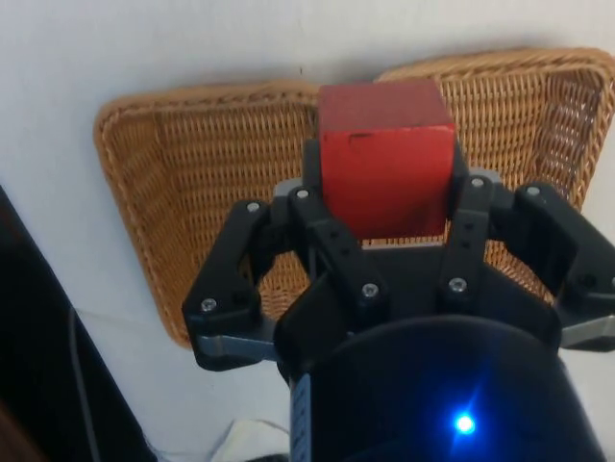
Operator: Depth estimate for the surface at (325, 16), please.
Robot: Approximately 44.5cm.
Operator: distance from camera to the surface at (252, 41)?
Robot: Approximately 45.7cm.
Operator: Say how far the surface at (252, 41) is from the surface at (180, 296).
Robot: Approximately 26.2cm.
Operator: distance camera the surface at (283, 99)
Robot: Approximately 42.1cm.
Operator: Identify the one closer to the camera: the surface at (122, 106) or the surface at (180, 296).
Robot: The surface at (122, 106).
